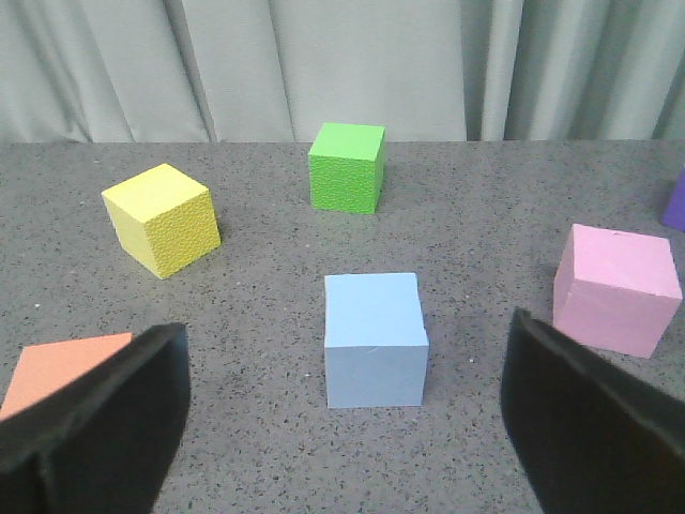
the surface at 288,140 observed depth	60.1 cm
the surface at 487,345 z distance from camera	37.0 cm
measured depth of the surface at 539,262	43.4 cm
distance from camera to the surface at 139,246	42.3 cm
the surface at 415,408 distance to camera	33.4 cm
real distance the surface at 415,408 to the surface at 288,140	36.1 cm
